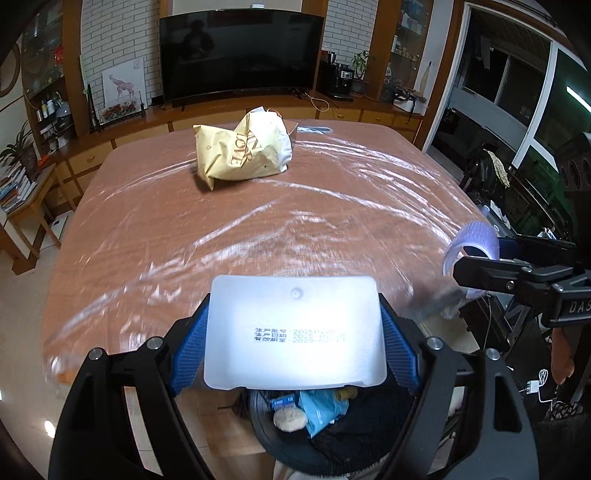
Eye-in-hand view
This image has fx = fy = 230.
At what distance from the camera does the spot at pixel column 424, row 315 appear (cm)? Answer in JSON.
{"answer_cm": 18.9}
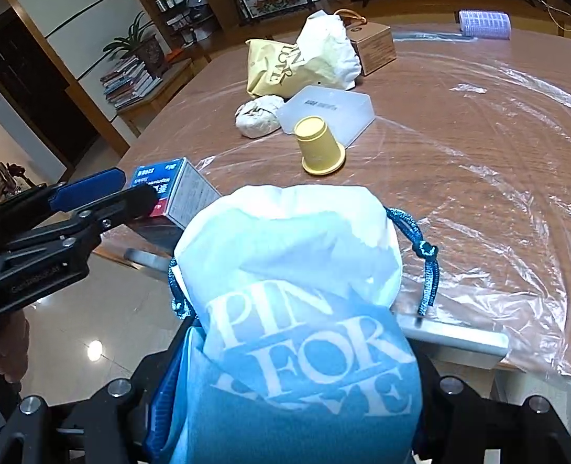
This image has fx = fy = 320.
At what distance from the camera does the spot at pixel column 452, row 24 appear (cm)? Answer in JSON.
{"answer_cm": 36.7}
